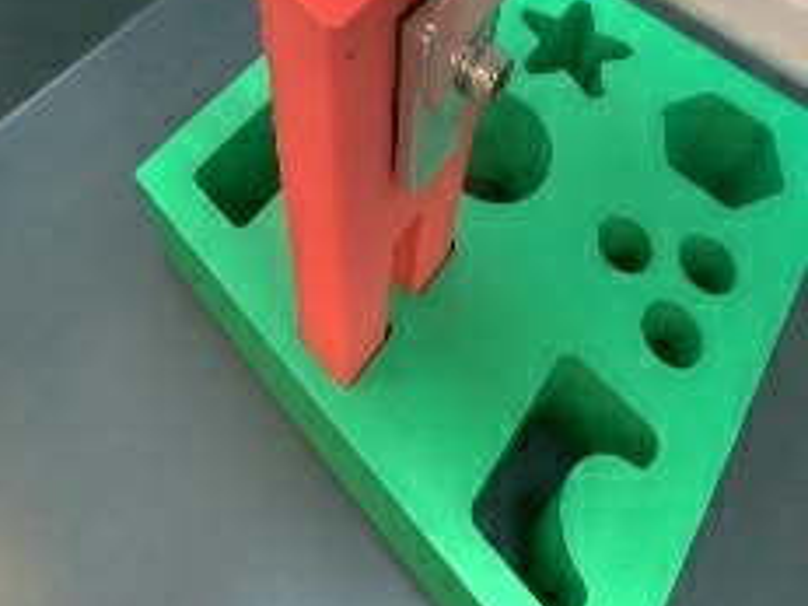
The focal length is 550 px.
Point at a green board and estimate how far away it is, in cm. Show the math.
Location: (543, 436)
Endpoints: (326, 460), (785, 103)
Apparent span = sqrt((785 - 326)^2 + (460 - 103)^2) = 581 px
True span ≈ 24.2 cm
Depth = focal length * true span / apparent span = 550 * 24.2 / 581 = 22.9 cm
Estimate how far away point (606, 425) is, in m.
0.204
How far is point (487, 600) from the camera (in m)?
0.165
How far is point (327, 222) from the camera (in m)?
0.143
